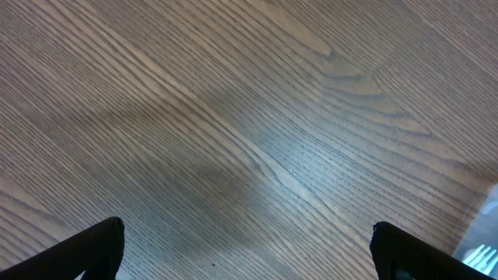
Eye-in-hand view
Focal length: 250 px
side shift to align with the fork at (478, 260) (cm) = right: 23
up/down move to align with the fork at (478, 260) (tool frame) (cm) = down: 15
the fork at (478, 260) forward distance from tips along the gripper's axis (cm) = 10
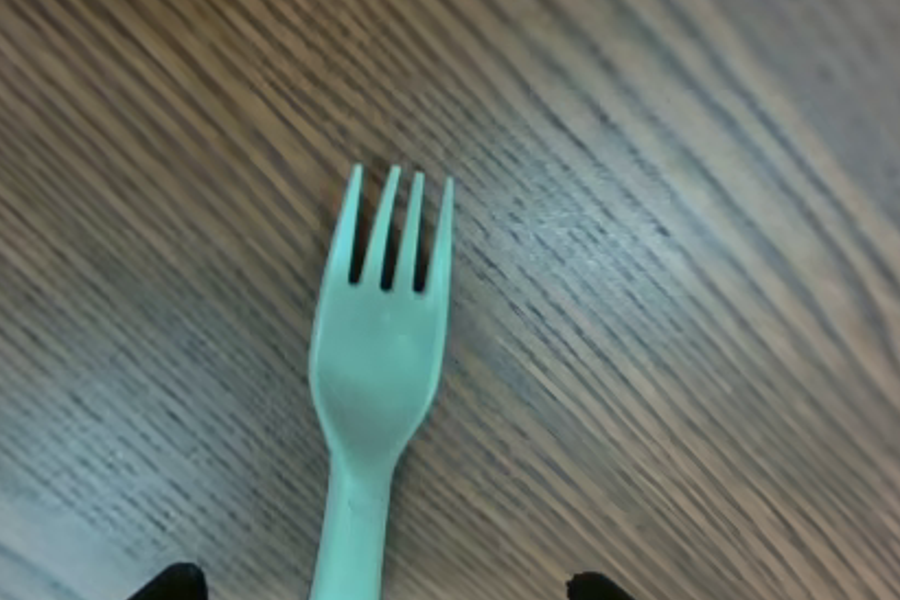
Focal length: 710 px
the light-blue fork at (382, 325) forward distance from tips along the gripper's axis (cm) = 5
